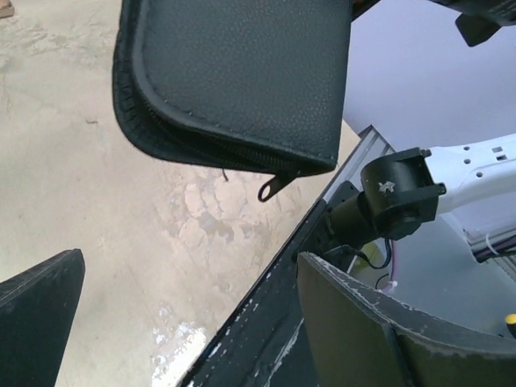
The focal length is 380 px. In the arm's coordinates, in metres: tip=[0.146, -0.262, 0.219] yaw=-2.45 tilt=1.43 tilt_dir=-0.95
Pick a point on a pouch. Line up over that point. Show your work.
Pouch: at (229, 59)
Spot straight below the gripper: (81, 354)
Error right in the image ≈ -0.007 m, after correcting for the viewing angle (in raw pixels, the point is right of the landing spot)
Error up in the image ≈ 0.062 m
Image right, in the arm's axes = (cos(yaw), sin(yaw)) = (cos(-2.45), sin(-2.45)) = (-0.770, -0.638)
Image up, in the arm's axes = (-sin(yaw), cos(yaw)) = (0.638, -0.770)
Move = error right * image right + error up * image up = -0.007 * (-0.770, -0.638) + 0.062 * (0.638, -0.770) = (0.045, -0.043) m
Goal = tip + move = (0.146, -0.262) + (0.045, -0.043) = (0.191, -0.305) m
Distance to move = sqrt(0.045^2 + (-0.043)^2) = 0.062 m
Already lined up (within 0.02 m)? 0.062 >= 0.02, so no
